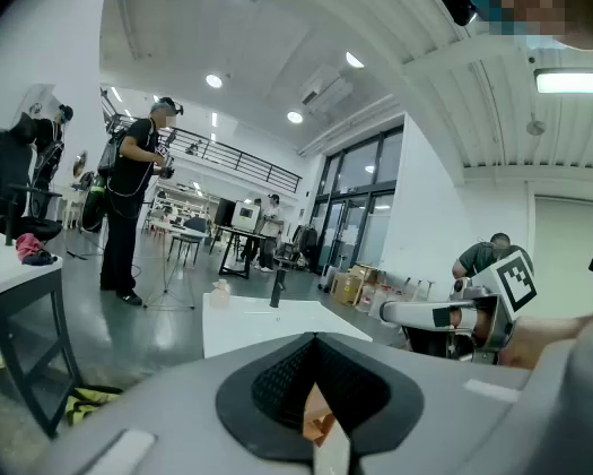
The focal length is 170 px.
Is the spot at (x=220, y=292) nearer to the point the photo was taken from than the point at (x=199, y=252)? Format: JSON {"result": true}
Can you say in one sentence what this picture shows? A fisheye view past a dark gripper shows a large white-walled workspace where several people stand or work among tables and equipment, with a railing on an upper level.
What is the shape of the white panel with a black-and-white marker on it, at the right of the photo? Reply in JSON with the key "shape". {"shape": "square"}
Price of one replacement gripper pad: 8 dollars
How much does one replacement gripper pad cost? One replacement gripper pad costs 8 dollars.
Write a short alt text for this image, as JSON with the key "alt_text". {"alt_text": "Wide-angle view from a gripper of a bright indoor workspace with people, tables and tall windows"}
